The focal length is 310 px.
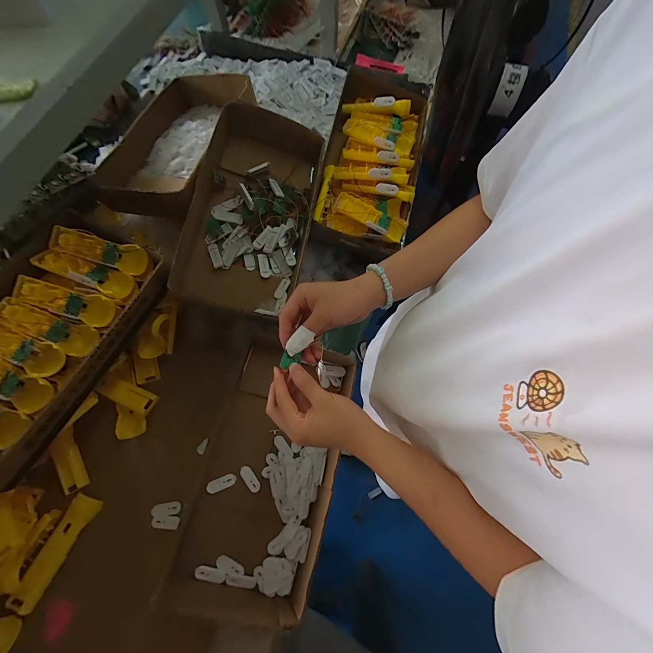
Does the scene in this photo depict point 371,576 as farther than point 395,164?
Yes

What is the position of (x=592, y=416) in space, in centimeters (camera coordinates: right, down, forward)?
(12.9, 4.4, 15.1)

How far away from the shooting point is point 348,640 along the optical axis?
71.8 centimetres

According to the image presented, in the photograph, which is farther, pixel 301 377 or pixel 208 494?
pixel 208 494

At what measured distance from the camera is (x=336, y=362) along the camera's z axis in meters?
0.646

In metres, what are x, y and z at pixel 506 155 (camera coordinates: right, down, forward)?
(0.196, -0.186, 0.338)

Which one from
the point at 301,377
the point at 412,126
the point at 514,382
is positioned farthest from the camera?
the point at 412,126

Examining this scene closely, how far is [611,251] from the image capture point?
157 millimetres

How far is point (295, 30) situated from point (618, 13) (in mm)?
1278

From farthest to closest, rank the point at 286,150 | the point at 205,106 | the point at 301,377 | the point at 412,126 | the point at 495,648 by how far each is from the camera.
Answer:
the point at 495,648, the point at 205,106, the point at 412,126, the point at 286,150, the point at 301,377

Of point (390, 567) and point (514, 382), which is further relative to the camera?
point (390, 567)

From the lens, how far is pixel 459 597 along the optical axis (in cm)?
111.9

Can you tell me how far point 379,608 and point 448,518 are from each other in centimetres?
114.7

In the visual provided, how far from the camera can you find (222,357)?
652 mm

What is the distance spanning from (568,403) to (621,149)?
140mm

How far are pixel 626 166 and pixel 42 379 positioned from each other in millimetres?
674

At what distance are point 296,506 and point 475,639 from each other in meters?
1.010

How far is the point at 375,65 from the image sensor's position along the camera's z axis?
3.405 ft

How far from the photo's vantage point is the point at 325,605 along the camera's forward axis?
1077 mm

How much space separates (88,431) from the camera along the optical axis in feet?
1.899

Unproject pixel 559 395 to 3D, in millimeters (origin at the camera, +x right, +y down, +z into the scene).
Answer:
(129, 38, 172)

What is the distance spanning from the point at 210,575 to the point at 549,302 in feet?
2.035

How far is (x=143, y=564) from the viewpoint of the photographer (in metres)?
0.533
